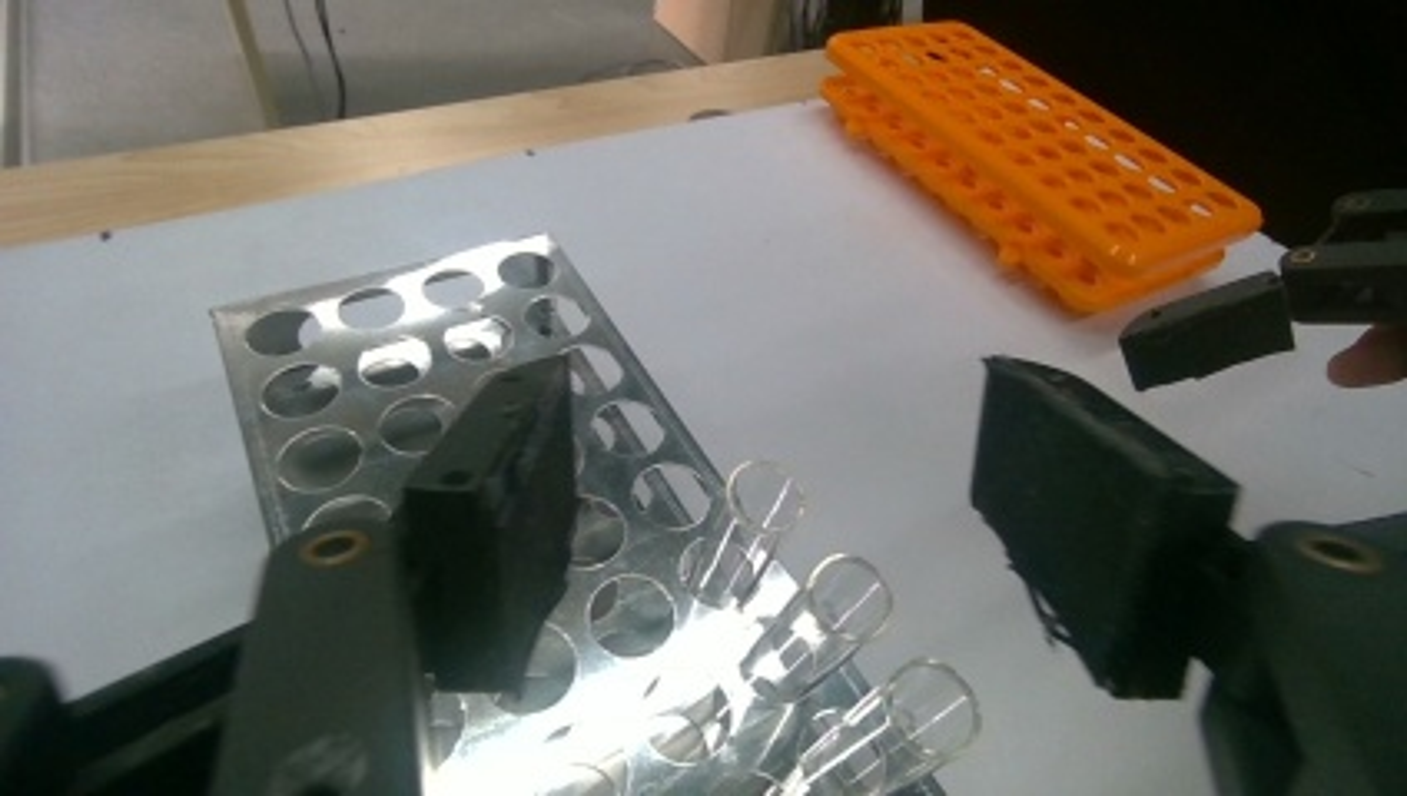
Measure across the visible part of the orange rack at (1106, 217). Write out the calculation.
Physical size ≈ 24.5 cm
Edges: (831, 47), (1194, 274)
Apparent size = √((1194 − 831)² + (274 − 47)²) = 428 px
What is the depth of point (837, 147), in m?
0.456
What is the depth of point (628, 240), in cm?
36.3
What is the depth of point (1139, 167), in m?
0.397
